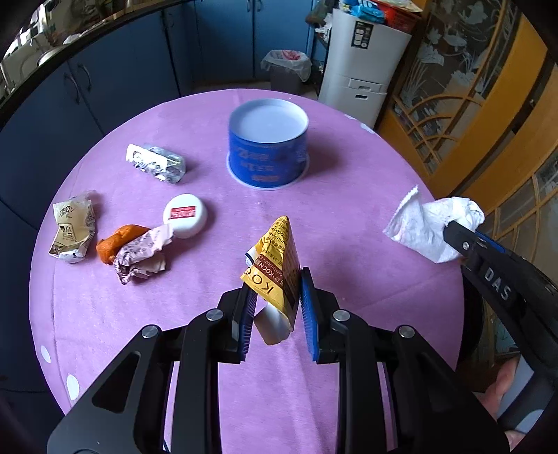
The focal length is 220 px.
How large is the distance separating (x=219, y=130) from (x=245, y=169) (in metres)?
0.09

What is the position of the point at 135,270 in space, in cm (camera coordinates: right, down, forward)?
(-11.5, 3.7, 14.2)

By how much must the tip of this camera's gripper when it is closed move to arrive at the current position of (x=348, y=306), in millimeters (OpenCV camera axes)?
(55, 30, 23)

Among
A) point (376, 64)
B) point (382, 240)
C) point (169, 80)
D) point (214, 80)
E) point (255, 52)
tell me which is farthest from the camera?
point (214, 80)

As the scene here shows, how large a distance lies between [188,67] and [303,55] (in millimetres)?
785

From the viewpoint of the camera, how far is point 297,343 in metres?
0.14

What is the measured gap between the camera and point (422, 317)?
0.484 ft

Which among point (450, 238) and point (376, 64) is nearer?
point (450, 238)

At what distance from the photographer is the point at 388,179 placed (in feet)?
0.69

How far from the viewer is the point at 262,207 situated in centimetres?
18.9

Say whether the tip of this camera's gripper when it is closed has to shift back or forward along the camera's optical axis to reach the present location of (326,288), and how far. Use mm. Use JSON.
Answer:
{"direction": "forward", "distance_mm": 29}

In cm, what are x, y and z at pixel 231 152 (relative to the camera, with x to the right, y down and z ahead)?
(-4.3, -6.5, 18.3)

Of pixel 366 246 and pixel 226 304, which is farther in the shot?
pixel 366 246

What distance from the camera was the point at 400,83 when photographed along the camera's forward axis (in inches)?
32.04

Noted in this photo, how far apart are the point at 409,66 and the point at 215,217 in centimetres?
116.7

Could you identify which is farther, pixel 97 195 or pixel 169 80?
pixel 169 80

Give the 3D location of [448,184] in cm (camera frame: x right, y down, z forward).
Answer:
(67.5, -15.5, 64.3)

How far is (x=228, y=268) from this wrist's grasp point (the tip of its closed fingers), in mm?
51

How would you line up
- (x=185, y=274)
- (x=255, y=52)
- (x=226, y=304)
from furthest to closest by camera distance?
(x=255, y=52) → (x=185, y=274) → (x=226, y=304)

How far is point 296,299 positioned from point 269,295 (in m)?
0.02

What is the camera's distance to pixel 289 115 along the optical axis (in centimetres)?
17.6

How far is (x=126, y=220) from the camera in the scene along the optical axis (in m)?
0.18

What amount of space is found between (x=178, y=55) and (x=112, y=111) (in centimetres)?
73.4

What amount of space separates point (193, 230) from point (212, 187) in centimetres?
5.0

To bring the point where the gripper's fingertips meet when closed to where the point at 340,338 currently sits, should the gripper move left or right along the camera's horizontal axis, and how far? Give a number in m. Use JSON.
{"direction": "right", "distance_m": 0.023}

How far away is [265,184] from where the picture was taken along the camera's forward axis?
0.19 meters

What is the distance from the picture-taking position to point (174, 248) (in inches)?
6.59
